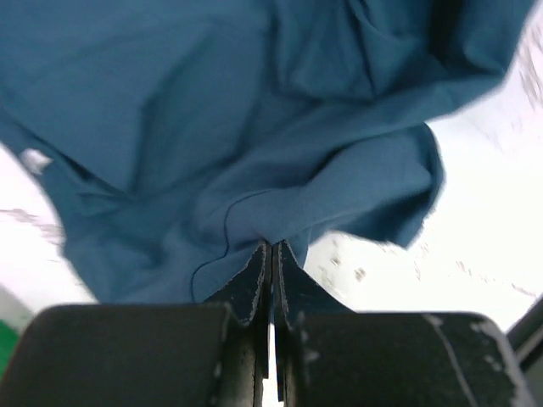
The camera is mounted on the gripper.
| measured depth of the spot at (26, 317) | 0.29 meters |
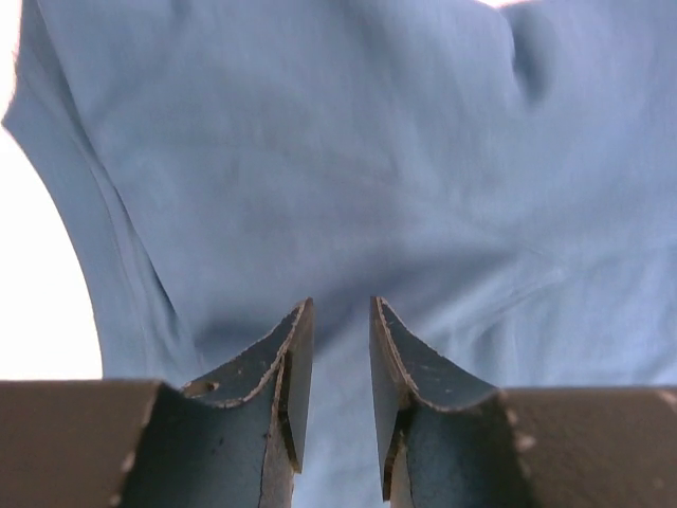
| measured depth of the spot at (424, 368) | 0.09 meters |
